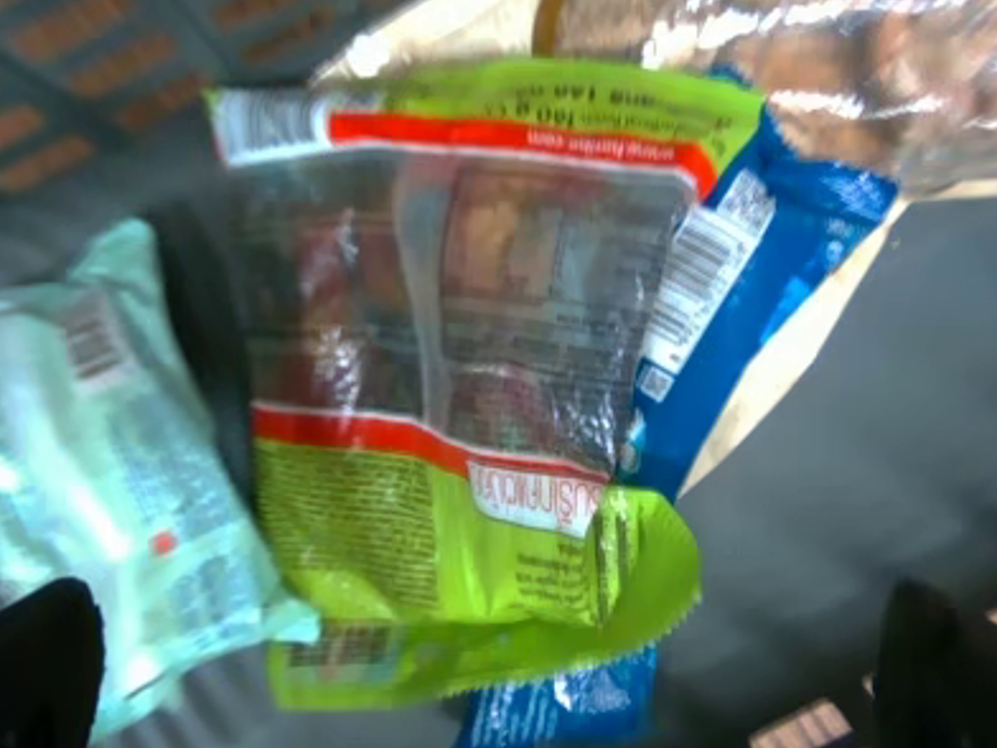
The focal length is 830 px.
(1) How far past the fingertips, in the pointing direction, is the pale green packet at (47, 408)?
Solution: about 11.1 cm
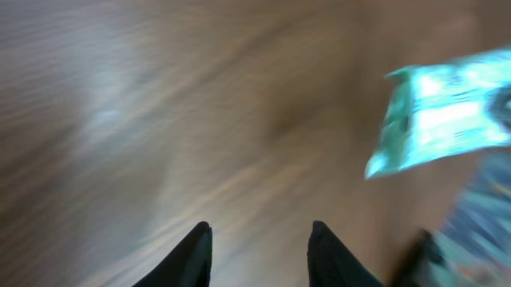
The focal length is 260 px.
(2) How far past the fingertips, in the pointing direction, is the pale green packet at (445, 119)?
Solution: about 10.2 cm
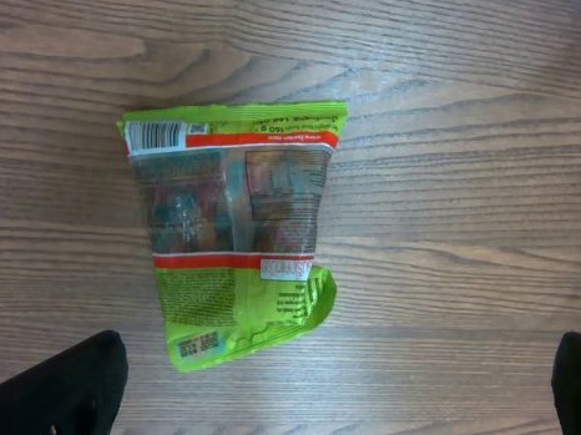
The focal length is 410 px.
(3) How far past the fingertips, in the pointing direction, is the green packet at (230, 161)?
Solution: about 16.2 cm
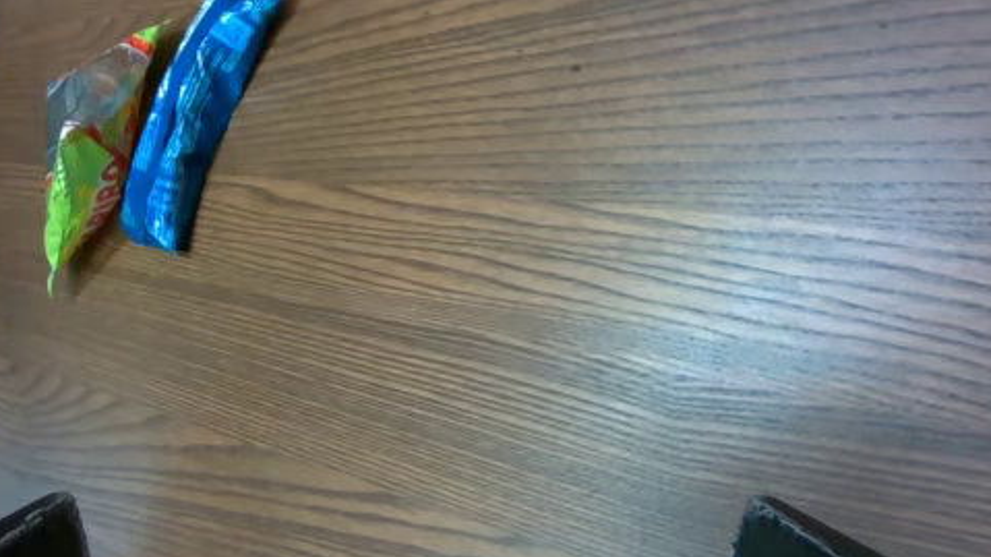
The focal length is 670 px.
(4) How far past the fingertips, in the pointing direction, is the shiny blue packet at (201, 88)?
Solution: about 36.5 cm
